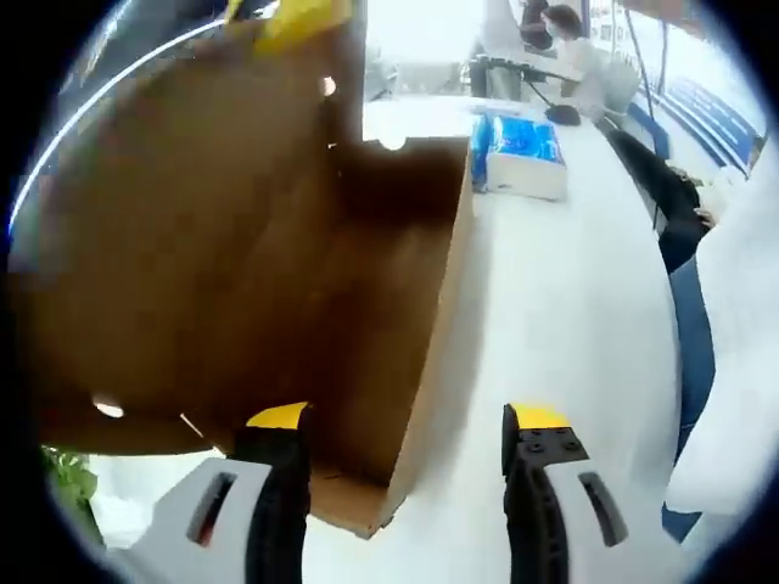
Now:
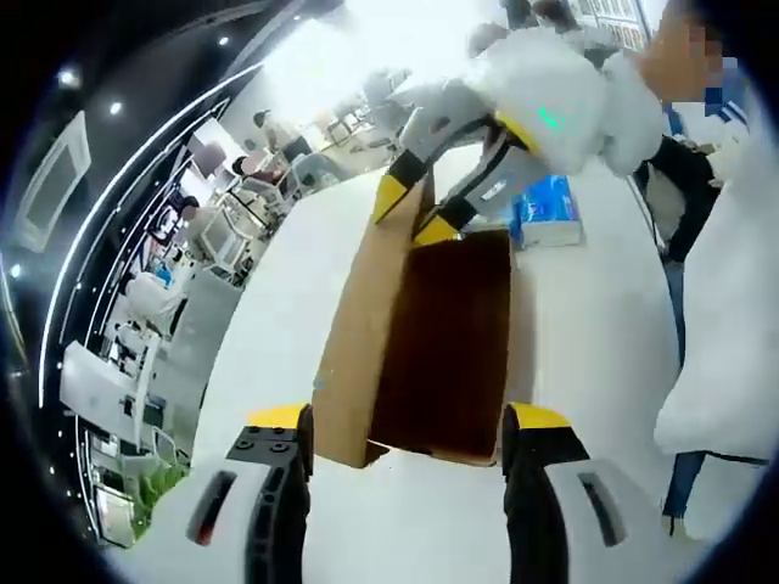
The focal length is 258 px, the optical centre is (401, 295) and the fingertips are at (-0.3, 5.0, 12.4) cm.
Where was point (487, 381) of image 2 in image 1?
[392, 372]
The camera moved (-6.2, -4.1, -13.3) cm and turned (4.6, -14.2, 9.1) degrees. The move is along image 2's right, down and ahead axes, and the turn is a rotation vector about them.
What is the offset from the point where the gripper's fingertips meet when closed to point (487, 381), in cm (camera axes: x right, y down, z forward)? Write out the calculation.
Same point in image 1: (392, 372)
Lens distortion: too large to triangulate
Depth by eye: about 31.7 cm
Right of the camera: about 11.5 cm
Down from the camera: about 11.4 cm
Offset = (right, down, depth) - fingertips = (11.5, 11.4, 31.7) - (-0.3, 5.0, 12.4) = (11.8, 6.4, 19.3) cm
Would closing now pinch that exact spot? no
